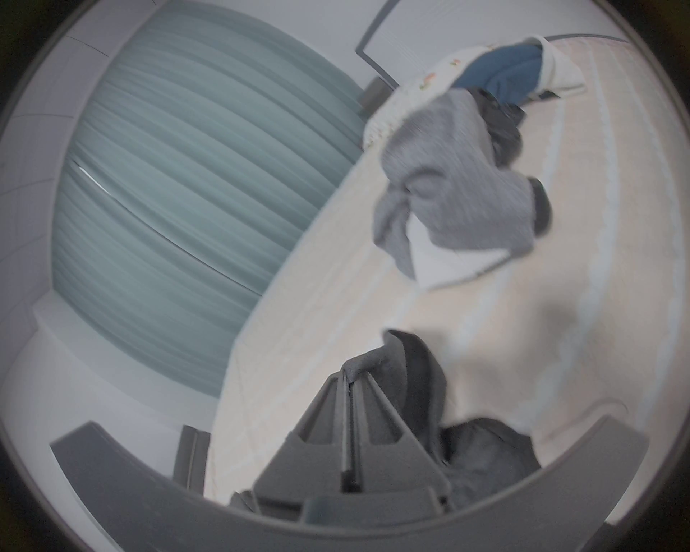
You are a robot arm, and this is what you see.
Which one is closer up, pixel <488, 408> or pixel <252, 314>?
a) pixel <252, 314>
b) pixel <488, 408>
b
What is the direct line distance between pixel <252, 314> and pixel <455, 218>?
a) 77 cm
b) 182 cm
c) 119 cm
c
Which has the larger depth value, pixel <200, 248> or pixel <203, 406>?
a) pixel <200, 248>
b) pixel <203, 406>
b
How far away from the viewer does pixel <455, 218> sit?
a) 12 cm
b) 7 cm
a
Judging from the image, how far is pixel <203, 406> from pixel <488, 408>?
a) 577 cm
b) 2744 cm
c) 265 cm
d) 1258 cm
c
Kindly provide the distance between pixel <452, 300> and pixel <200, 248>.
a) 68 cm
b) 101 cm
c) 151 cm
d) 46 cm
c
